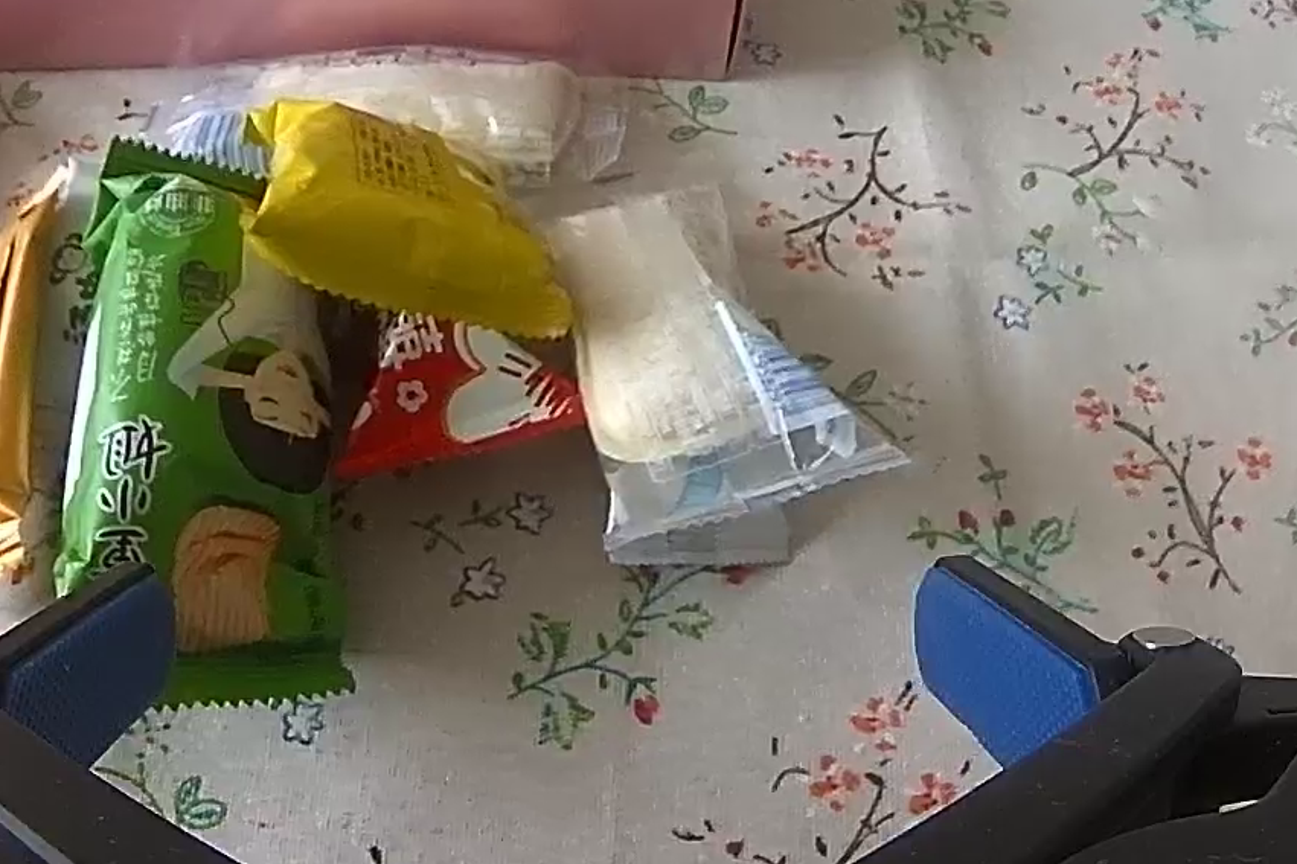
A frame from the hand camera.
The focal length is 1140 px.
If this photo were mirrored horizontally, which would appear on the right, the yellow pack at (395,221) or the green pack at (197,404)?
The green pack.
To drag the yellow pack at (395,221) toward the middle of the image, which side of it do you hold, left or right?
Right.
